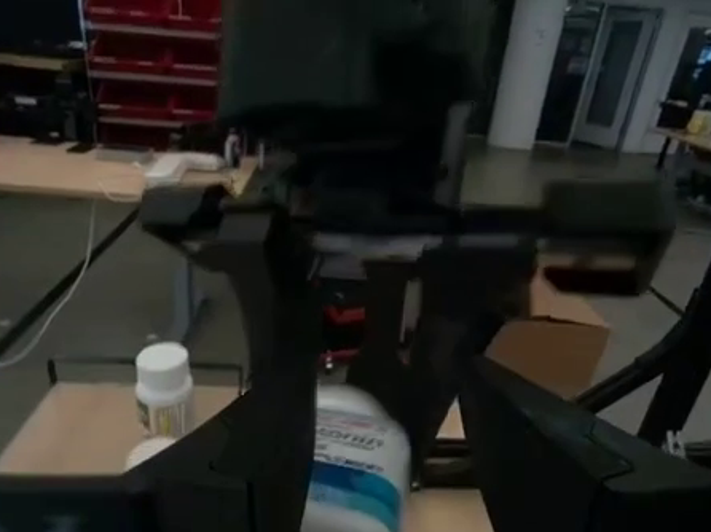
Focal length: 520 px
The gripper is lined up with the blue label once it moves 0.010 m to the left and 0.045 m down.
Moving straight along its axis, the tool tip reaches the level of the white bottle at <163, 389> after 0.295 m.
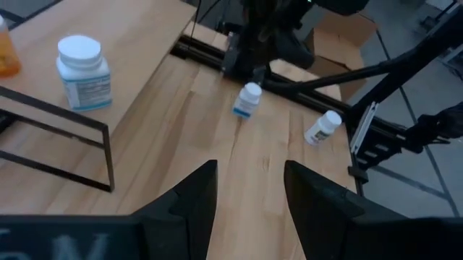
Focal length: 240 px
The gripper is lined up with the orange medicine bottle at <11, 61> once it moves 0.278 m to the left and 0.040 m up.
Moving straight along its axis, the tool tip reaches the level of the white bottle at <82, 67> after 0.158 m.
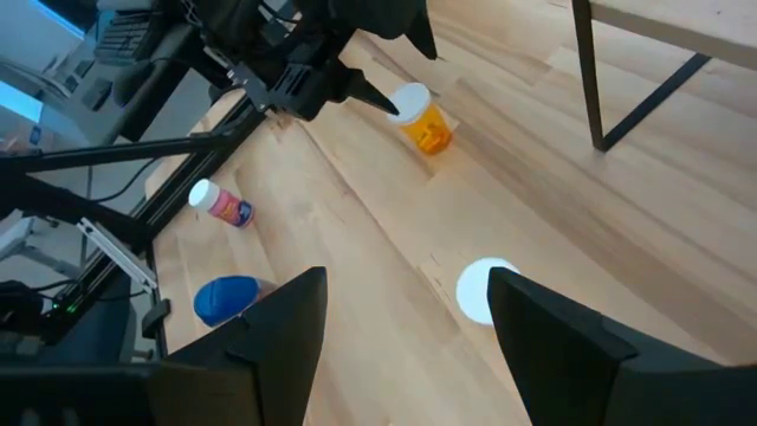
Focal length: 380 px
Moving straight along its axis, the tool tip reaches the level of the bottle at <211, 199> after 0.364 m.
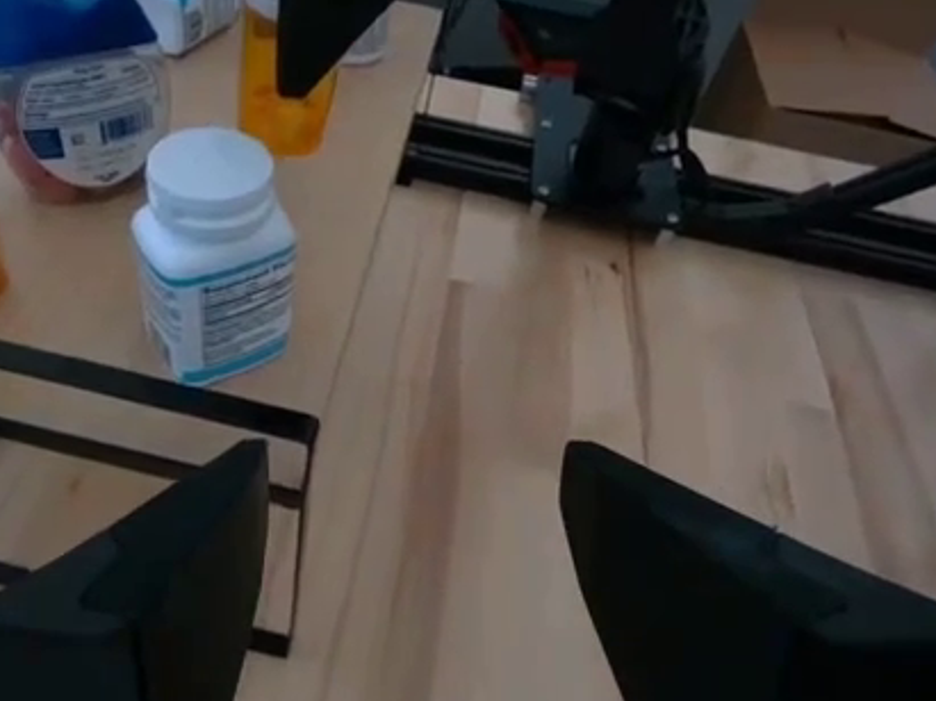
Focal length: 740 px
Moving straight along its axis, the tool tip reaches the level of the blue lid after 0.213 m.
